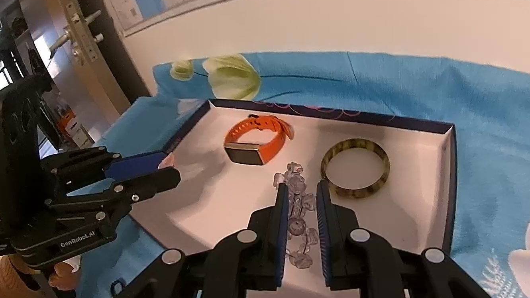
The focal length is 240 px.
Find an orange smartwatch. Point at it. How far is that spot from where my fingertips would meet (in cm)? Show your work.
Where the fingertips would meet: at (302, 197), depth ≈ 12.9 cm
Orange smartwatch: at (240, 153), depth ≈ 24.2 cm
Forward = object depth − fingertip depth = 24.2 − 12.9 = 11.3 cm
Right of the fingertips ≈ -6.2 cm
Down from the fingertips ≈ -1.2 cm
Total distance = √(forward² + right² + down²) = √(11.3² + (-6.2)² + (-1.2)²) = 12.9 cm
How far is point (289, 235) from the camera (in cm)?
12.3
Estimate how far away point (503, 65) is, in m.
0.202
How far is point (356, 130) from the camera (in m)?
0.237
